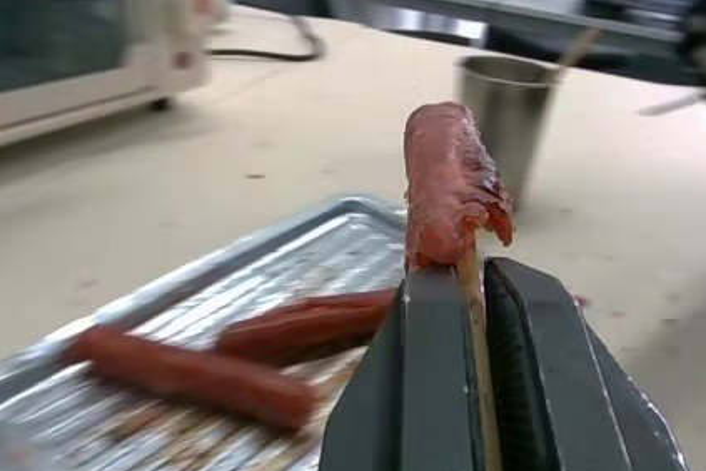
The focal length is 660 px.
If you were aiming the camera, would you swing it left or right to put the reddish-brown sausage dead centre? Left
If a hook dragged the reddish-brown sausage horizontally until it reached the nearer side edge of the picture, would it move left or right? Left
